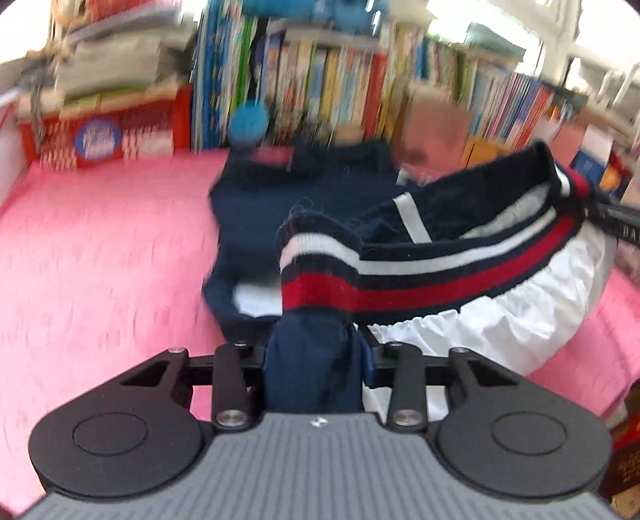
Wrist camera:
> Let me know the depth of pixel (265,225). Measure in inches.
It's roughly 11.3 inches from the lens.
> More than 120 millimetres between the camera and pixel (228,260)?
Yes.
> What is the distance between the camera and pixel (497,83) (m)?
Somewhere near 0.531 metres.
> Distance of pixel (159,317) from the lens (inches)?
It's roughly 9.0 inches from the lens.
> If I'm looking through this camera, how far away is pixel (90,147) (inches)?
15.7 inches from the camera.
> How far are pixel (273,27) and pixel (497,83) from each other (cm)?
Roughly 52.2 centimetres.
